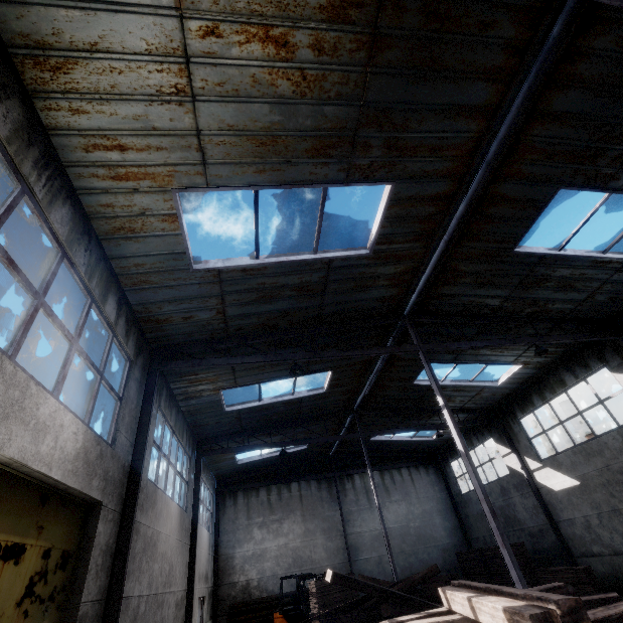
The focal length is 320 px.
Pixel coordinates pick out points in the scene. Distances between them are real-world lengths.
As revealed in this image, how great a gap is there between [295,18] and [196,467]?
15757 mm

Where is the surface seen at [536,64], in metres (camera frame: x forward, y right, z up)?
(5.75, 3.97, 4.34)

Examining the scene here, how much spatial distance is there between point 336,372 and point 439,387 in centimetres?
485

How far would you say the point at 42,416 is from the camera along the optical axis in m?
4.28

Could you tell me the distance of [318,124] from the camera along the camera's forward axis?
5.60 m

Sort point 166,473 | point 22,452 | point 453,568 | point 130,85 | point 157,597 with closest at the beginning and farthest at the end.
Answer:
1. point 22,452
2. point 130,85
3. point 157,597
4. point 166,473
5. point 453,568

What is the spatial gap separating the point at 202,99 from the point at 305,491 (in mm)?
22770

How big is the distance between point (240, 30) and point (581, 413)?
17160 mm

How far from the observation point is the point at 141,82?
14.9 ft

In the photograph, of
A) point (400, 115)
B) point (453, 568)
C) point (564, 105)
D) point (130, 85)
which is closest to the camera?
point (130, 85)

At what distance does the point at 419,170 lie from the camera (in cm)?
684

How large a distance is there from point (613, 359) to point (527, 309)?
14.1 ft

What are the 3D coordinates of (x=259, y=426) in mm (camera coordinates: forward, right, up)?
(15698, -2569, -5628)

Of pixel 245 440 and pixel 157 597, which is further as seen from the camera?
pixel 245 440

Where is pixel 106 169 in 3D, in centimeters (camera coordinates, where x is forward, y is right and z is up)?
(528, -338, 233)

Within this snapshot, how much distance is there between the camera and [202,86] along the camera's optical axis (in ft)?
15.6

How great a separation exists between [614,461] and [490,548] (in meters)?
7.73

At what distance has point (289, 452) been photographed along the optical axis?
20.4m

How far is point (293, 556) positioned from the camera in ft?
63.5

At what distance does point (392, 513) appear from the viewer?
21.4m

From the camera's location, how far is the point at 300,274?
327 inches

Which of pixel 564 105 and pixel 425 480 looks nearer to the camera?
pixel 564 105

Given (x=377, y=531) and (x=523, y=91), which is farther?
(x=377, y=531)
